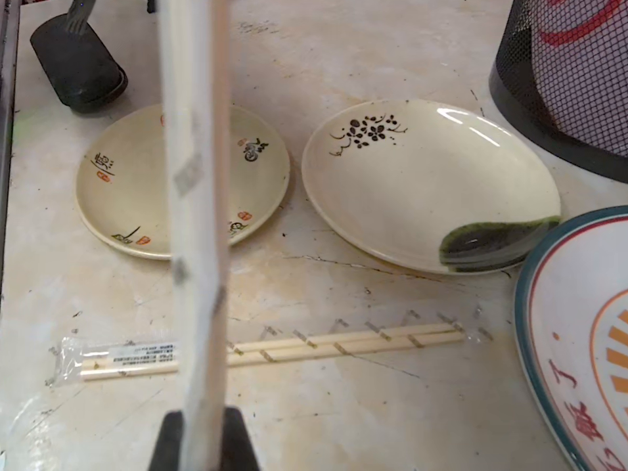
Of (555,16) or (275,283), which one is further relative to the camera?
(555,16)

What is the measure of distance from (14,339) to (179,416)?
7.49 inches

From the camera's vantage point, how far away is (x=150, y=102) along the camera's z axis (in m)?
0.37

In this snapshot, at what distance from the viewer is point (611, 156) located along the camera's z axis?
348 mm

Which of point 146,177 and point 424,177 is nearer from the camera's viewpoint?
point 146,177

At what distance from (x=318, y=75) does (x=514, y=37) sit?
148mm

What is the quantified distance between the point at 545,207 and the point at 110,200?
0.28 m

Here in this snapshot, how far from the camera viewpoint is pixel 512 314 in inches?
10.84

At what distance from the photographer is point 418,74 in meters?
0.42

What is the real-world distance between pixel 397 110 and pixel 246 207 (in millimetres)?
146

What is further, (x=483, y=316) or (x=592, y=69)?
(x=592, y=69)

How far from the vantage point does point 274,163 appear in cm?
31.6

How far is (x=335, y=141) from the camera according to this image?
341 mm

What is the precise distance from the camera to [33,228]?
267 millimetres

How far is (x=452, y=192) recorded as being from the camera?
32.7 cm

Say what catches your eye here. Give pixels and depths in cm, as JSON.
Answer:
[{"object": "packaging", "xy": [194, 151], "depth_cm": 5.3}]

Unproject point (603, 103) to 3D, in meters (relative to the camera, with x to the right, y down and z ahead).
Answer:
(0.175, -0.080, 0.333)

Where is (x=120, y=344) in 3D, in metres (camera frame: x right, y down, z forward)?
(-0.106, 0.056, 0.228)
